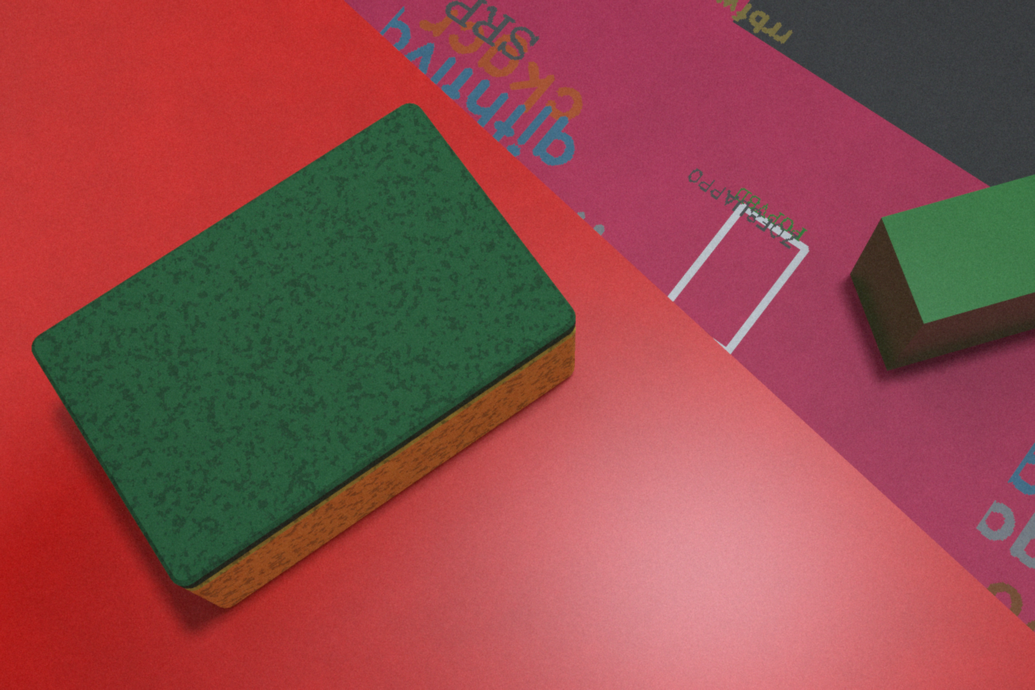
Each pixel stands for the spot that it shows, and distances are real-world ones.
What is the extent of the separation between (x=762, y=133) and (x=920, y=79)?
45 mm

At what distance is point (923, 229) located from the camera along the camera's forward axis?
31.2cm

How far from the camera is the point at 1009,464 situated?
0.332 metres

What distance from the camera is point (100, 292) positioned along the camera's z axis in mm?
353

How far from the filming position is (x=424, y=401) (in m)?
0.299

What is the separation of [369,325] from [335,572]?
65mm

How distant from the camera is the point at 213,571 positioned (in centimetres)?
29.2

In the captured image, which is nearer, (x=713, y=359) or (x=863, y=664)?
(x=863, y=664)

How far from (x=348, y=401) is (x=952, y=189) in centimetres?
16.7

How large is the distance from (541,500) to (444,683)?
49 mm

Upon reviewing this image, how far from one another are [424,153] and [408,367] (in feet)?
0.169

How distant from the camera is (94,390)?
0.992 feet

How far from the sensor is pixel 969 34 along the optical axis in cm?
36.8

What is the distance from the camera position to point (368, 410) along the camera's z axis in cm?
29.9

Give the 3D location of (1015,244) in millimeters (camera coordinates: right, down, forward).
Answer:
(112, -23, 311)

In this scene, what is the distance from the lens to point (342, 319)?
1.003 feet

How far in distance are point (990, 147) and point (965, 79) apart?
0.80 inches

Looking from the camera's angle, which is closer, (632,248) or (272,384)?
(272,384)

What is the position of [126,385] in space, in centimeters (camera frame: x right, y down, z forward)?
(-8.6, 0.9, 30.3)

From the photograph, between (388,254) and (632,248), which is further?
(632,248)

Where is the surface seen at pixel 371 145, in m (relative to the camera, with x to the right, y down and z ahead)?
(-0.034, -0.046, 0.318)
